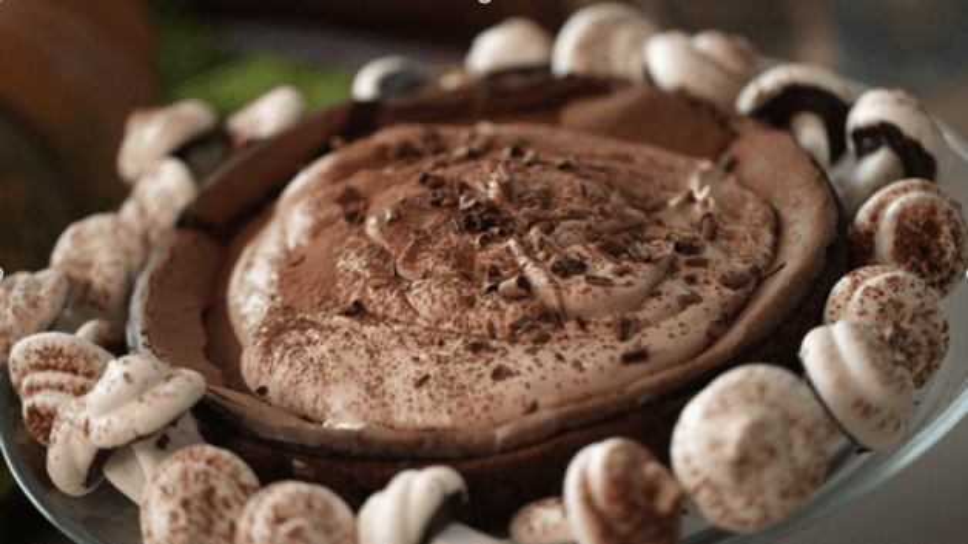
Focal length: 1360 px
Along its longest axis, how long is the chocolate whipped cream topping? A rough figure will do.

roughly 17 cm

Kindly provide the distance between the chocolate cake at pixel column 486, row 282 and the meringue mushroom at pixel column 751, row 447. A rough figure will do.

roughly 11 cm

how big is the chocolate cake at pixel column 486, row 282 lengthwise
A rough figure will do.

roughly 23 cm

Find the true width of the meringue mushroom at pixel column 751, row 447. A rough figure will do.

roughly 4 cm

